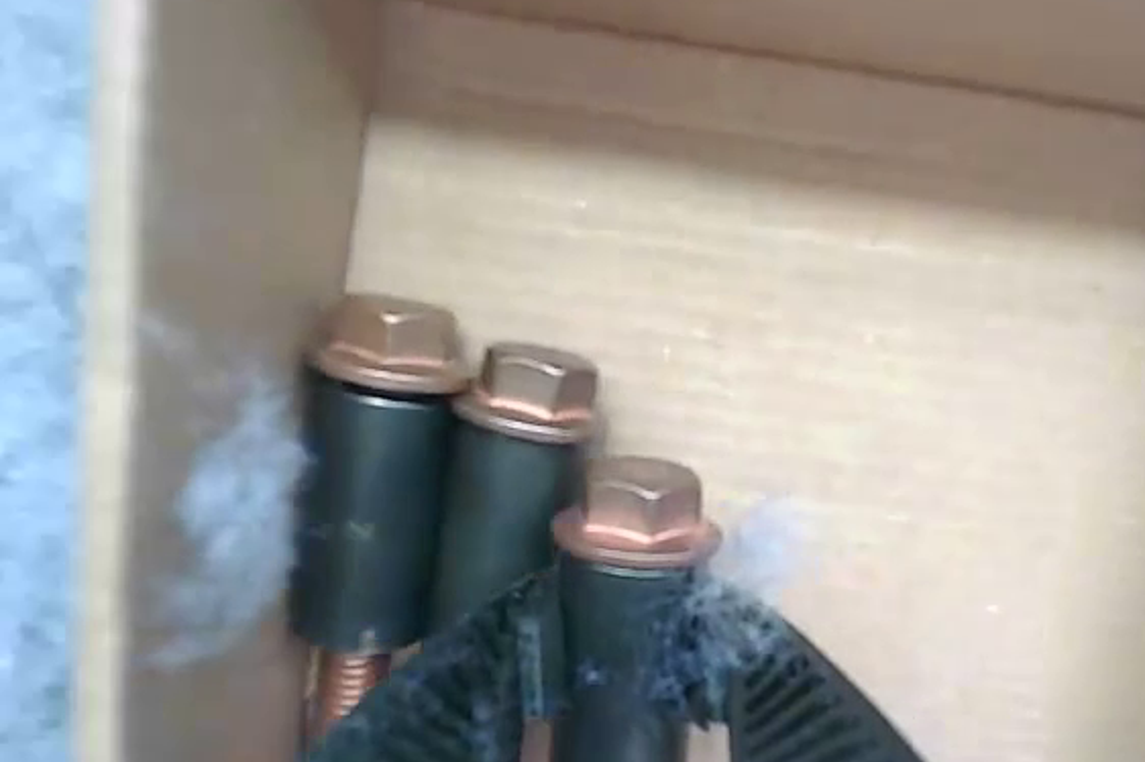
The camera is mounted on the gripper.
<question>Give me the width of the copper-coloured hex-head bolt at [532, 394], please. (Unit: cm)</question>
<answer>Approx. 1.5cm.</answer>
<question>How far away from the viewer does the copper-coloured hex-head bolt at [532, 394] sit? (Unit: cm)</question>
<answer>Approx. 11.7cm.</answer>
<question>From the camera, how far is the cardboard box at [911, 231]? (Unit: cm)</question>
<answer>Approx. 13.5cm.</answer>
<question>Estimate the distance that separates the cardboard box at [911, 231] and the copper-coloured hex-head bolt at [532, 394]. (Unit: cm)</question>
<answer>Approx. 6.1cm.</answer>
